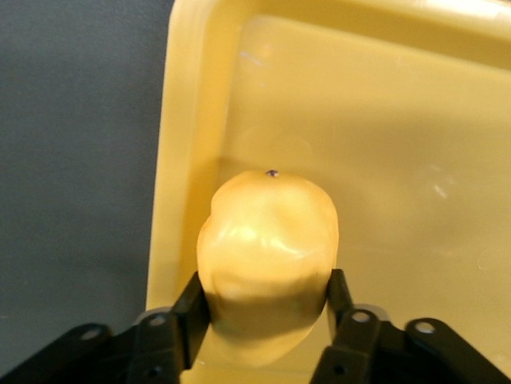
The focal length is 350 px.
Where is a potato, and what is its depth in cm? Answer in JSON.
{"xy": [268, 248], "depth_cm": 12.6}
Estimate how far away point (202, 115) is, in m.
0.157
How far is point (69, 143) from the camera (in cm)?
17.8
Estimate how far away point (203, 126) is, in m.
0.160
